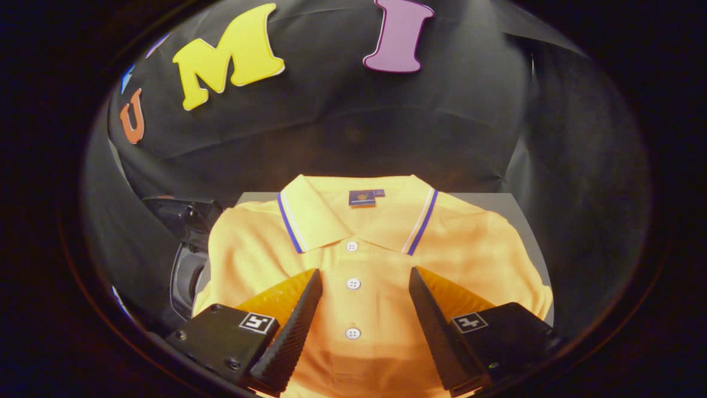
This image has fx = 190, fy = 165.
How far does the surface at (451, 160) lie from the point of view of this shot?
55.2 centimeters or so.
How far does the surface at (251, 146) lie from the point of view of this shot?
52.1 centimeters or so.
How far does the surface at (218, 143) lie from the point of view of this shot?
49.1 centimeters or so.
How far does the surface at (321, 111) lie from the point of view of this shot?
45.0 centimeters or so.
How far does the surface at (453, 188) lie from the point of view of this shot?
64.7 centimeters or so.
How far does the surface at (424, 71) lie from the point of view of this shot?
33.4 centimeters or so.
